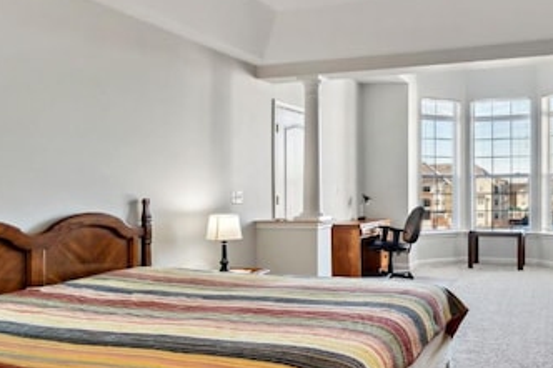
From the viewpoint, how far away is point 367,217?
8514 mm

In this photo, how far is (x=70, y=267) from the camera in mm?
3709

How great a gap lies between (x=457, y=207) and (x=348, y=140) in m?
2.07

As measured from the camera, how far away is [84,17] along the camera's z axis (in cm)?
380

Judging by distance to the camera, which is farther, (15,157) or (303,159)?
(303,159)

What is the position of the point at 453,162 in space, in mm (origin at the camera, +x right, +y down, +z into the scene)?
(2782, -340, 8678)

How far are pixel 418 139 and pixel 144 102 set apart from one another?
5.29 meters

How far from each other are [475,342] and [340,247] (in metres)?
2.48

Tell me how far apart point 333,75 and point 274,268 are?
2.02 meters

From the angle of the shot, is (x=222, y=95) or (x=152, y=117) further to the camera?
(x=222, y=95)

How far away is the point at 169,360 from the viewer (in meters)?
1.94

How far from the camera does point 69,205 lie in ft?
12.2

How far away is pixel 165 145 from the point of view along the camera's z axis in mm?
4532

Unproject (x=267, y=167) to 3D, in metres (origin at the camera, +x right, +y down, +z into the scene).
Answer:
(-0.08, -0.18, 5.98)

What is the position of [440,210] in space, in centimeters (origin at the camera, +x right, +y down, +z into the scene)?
(255, 41, 867)

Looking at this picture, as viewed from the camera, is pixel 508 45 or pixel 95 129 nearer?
pixel 95 129

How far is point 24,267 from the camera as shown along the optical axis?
3415 mm

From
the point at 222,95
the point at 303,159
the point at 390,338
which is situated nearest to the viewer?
the point at 390,338

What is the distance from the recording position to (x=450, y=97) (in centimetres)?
860

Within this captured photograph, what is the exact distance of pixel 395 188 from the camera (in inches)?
330

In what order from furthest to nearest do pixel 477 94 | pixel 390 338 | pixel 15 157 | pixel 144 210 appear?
pixel 477 94 → pixel 144 210 → pixel 15 157 → pixel 390 338

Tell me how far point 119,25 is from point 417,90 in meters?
5.40

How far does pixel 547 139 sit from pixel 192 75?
5.80 meters
